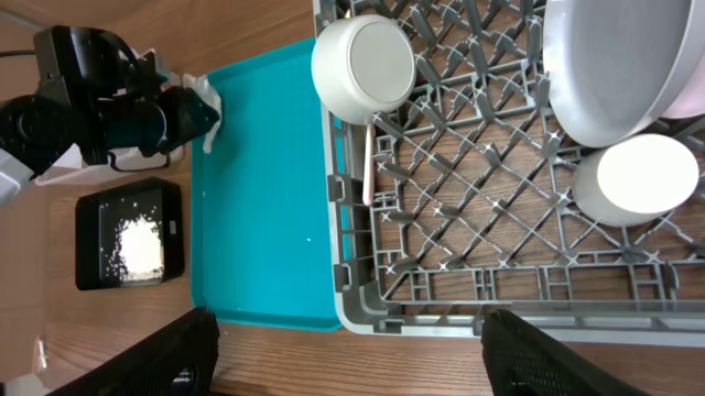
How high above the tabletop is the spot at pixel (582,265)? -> 1.7 centimeters
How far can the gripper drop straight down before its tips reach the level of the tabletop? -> 34.2 centimeters
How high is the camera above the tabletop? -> 42.9 centimeters
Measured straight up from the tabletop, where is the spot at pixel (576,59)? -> 6.3 centimeters
